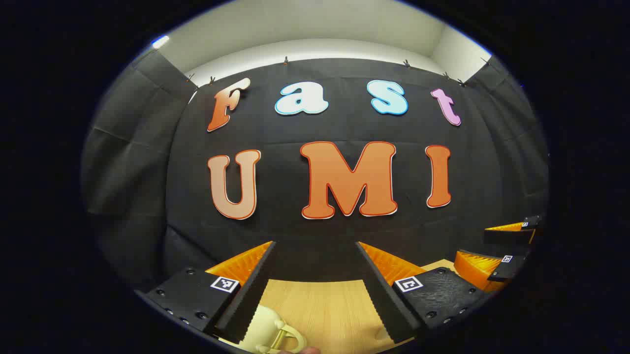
From the viewpoint of this photo, point (242, 277) is 8.6 cm away.
Straight-line distance, point (247, 272) to point (242, 277): 0.7 cm.
The camera is separated from point (247, 272) by 9.3 cm.
